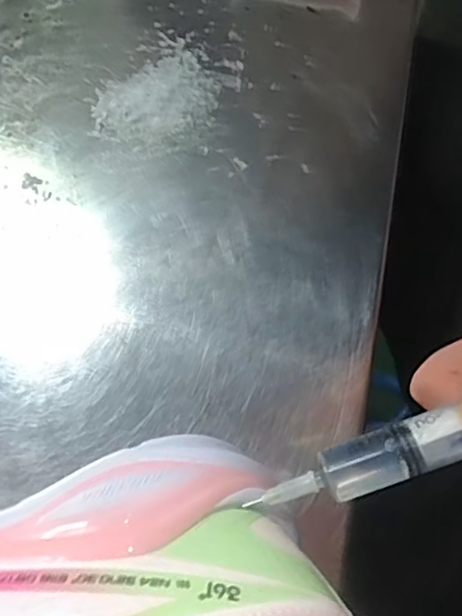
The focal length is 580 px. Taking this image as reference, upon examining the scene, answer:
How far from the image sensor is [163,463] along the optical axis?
0.192 m

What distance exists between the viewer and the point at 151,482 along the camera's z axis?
182 mm

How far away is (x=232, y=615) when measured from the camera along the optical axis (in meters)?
0.150

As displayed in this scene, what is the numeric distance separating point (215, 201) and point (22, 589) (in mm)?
192

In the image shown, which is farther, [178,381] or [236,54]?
[236,54]

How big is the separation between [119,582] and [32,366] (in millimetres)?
126

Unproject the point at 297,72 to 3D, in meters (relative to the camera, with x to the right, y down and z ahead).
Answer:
(0.034, -0.122, 0.307)

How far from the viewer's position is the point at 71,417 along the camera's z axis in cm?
25.0

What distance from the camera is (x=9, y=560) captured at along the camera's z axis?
0.156 metres

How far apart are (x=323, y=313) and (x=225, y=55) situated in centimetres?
14.5

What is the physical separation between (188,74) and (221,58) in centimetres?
2.0

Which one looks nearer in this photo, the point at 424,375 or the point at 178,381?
the point at 424,375

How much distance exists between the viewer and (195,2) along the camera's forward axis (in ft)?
1.026

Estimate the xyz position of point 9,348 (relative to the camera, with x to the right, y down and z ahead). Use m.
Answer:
(-0.100, 0.019, 0.255)

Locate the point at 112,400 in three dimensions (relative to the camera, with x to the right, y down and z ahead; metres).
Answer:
(-0.053, 0.041, 0.255)

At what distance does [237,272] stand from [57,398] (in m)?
0.101

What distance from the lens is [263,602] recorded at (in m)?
0.155

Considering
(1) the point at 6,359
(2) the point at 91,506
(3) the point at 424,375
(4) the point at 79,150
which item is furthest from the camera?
(4) the point at 79,150

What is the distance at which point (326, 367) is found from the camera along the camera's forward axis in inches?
10.74

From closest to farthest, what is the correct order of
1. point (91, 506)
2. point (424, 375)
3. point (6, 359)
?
point (91, 506), point (424, 375), point (6, 359)

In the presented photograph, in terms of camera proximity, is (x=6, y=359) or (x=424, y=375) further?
(x=6, y=359)

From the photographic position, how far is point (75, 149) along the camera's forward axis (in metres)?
0.283

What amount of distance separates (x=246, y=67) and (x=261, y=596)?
0.250 metres
